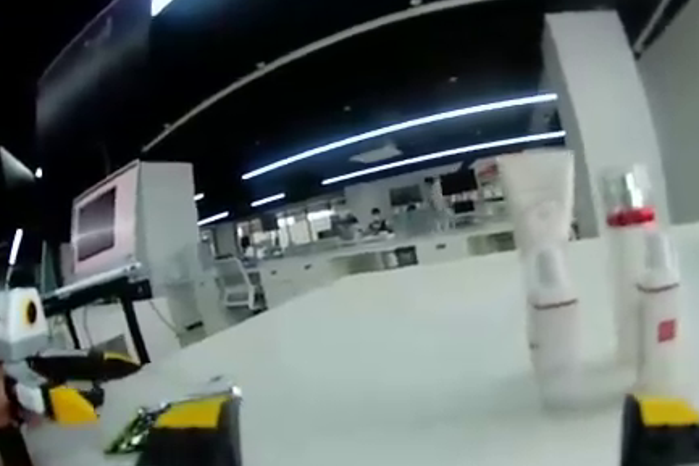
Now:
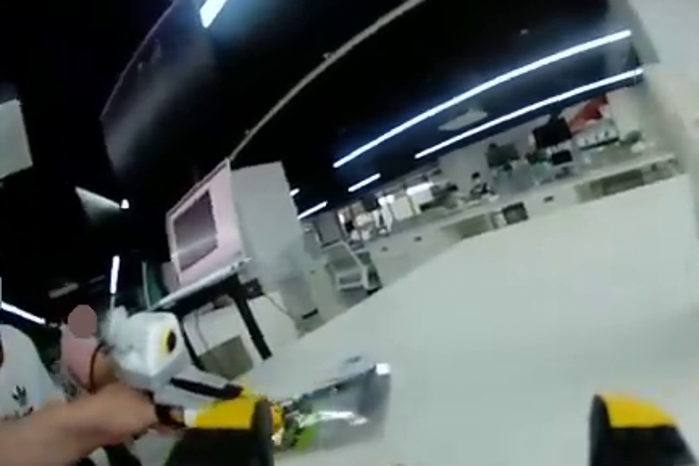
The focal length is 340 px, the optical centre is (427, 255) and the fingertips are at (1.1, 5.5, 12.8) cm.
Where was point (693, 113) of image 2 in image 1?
[536, 205]
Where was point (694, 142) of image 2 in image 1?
[530, 233]
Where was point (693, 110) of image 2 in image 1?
[537, 202]
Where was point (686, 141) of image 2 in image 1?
[524, 230]
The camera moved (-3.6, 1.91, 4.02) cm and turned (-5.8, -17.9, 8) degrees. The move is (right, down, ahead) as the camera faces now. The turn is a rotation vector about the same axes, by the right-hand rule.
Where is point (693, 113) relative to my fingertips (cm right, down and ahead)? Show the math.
In image 1: (536, 205)
Lens distortion: too large to triangulate
Depth by eye ~ 15.9 cm
Right of the camera ~ 17.7 cm
Down from the camera ~ -9.4 cm
From the fingertips = (right, down, depth) - fingertips = (17.7, -9.4, 15.9) - (1.1, 5.5, 12.8) = (16.6, -14.9, 3.1) cm
Between the fingers? no
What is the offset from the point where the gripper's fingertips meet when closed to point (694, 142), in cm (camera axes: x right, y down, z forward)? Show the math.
In image 1: (530, 233)
Lens distortion: too large to triangulate
Depth by eye ~ 16.3 cm
Right of the camera ~ 17.7 cm
Down from the camera ~ -7.4 cm
From the fingertips = (right, down, depth) - fingertips = (17.7, -7.4, 16.3) - (1.1, 5.5, 12.8) = (16.6, -12.9, 3.5) cm
Between the fingers? no
